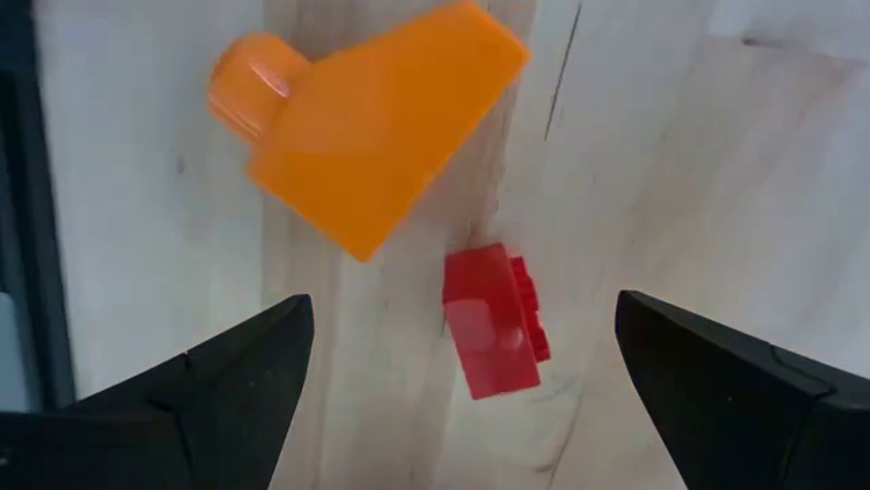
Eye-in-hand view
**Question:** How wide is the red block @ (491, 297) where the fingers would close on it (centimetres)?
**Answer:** Approximately 2.5cm.

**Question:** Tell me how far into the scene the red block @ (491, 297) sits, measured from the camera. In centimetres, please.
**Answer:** Approximately 11.3cm.

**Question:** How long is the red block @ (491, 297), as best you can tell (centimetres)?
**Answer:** Approximately 4.2cm.

